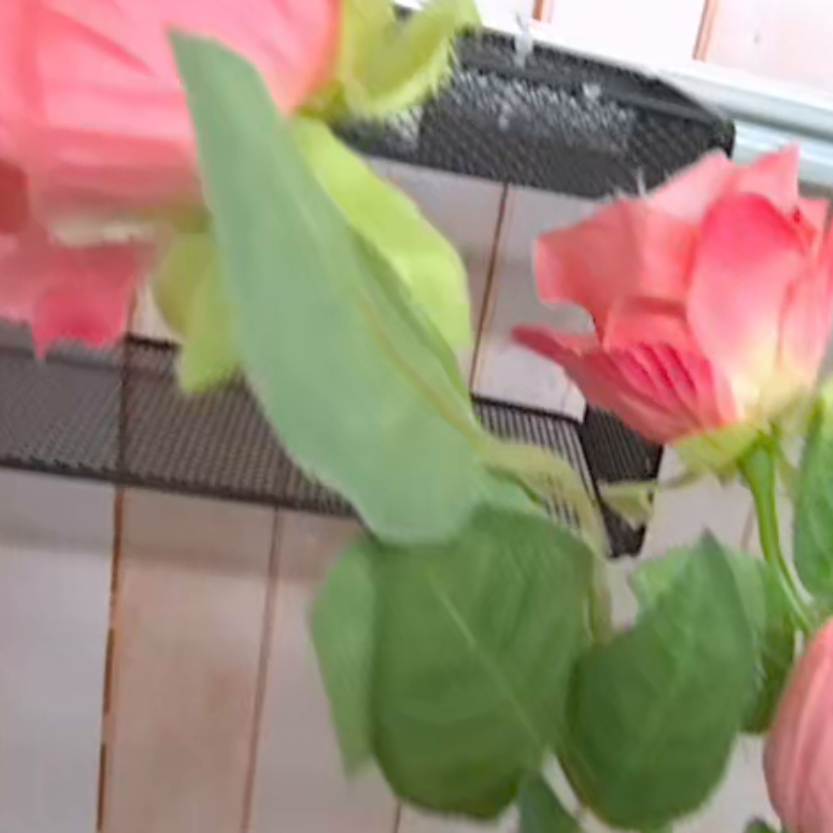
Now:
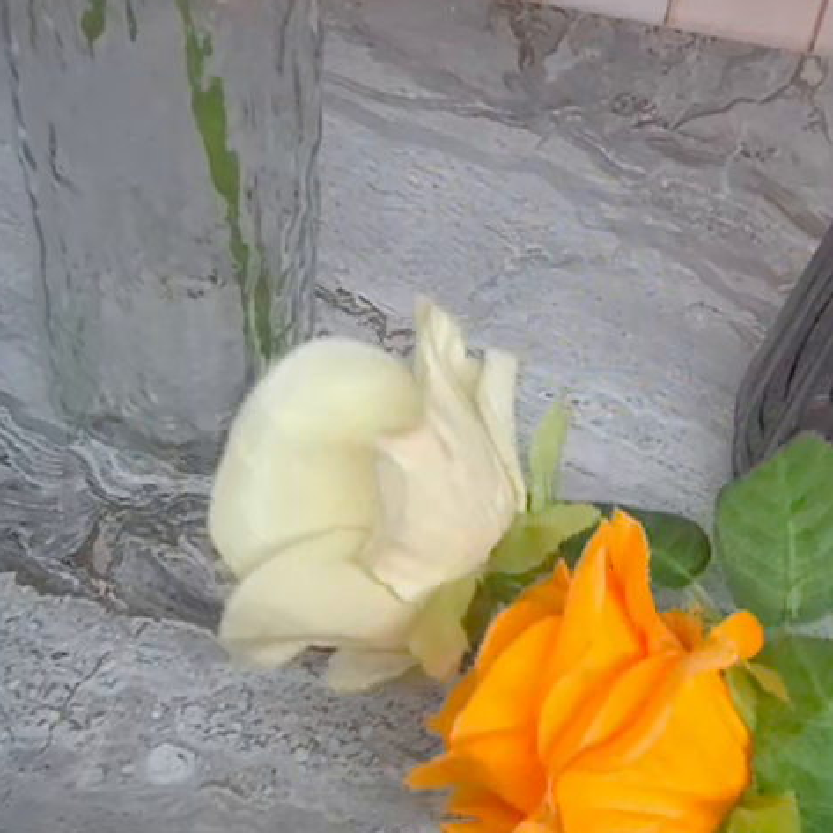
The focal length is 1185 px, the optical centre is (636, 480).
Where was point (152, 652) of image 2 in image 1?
out of view
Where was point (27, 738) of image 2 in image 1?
out of view
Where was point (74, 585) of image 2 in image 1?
out of view
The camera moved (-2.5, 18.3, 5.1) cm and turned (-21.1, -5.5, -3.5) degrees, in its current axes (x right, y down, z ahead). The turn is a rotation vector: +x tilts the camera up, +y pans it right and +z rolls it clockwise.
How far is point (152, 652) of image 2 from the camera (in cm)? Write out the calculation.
In image 1: out of view, so can't triangulate
Estimated depth: about 28.6 cm
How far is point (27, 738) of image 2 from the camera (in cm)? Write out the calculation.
In image 1: out of view, so can't triangulate
Estimated depth: about 26.6 cm
